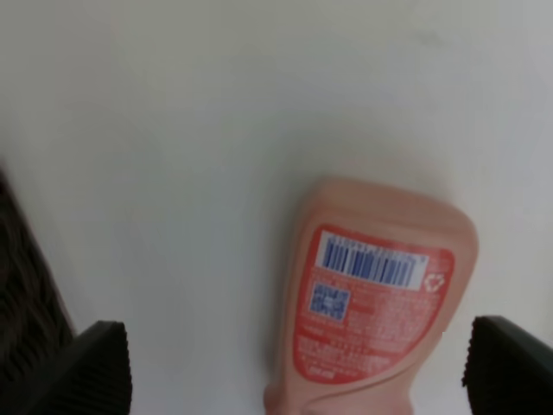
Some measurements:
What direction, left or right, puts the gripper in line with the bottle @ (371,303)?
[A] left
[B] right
[B] right
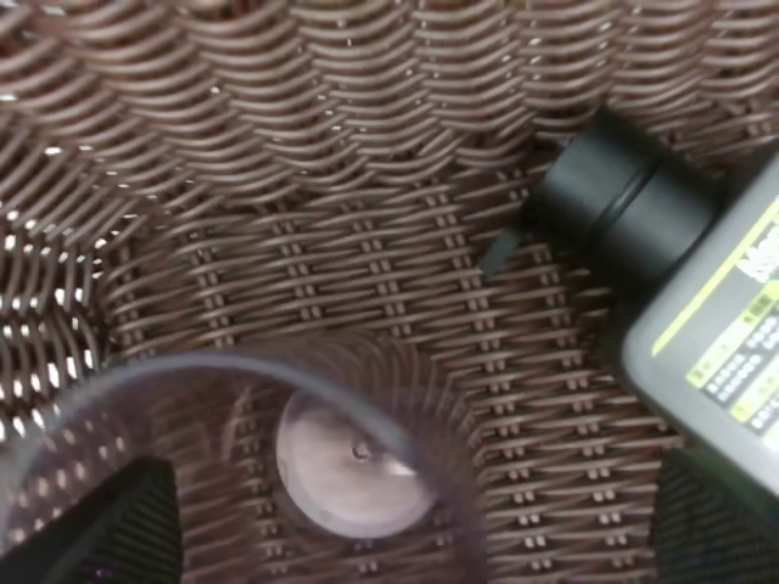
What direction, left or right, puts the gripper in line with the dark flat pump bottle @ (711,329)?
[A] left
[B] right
[B] right
